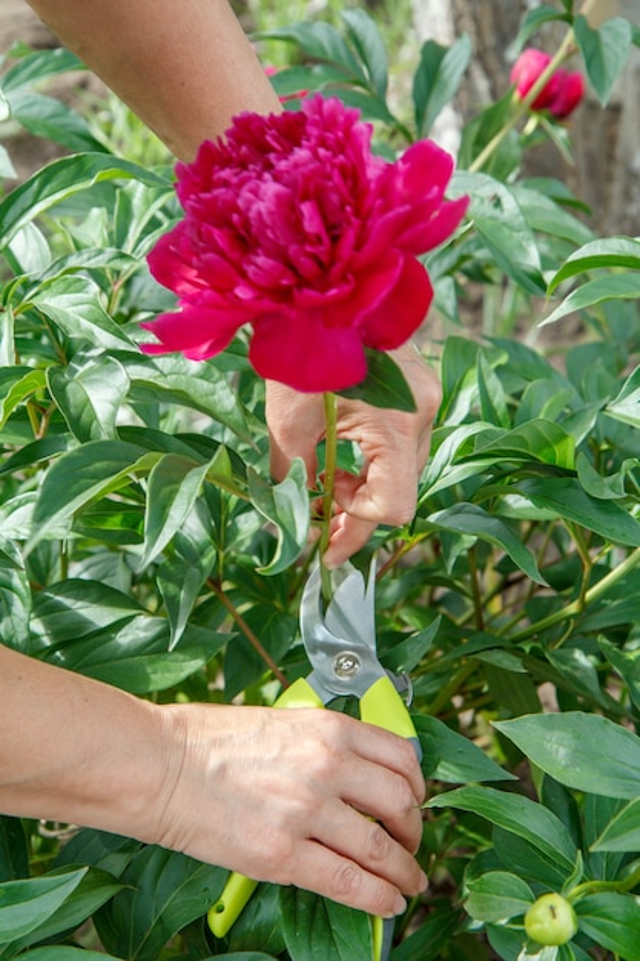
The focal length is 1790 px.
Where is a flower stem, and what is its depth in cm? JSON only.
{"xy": [329, 484], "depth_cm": 84.3}
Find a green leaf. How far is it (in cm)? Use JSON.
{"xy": [516, 820], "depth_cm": 86.1}
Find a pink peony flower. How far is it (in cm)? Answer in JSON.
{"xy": [303, 244], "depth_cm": 72.2}
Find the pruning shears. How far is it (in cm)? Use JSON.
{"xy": [327, 683], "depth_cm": 92.2}
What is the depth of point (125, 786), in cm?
82.8
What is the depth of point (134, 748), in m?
0.830
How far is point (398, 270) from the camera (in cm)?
71.8
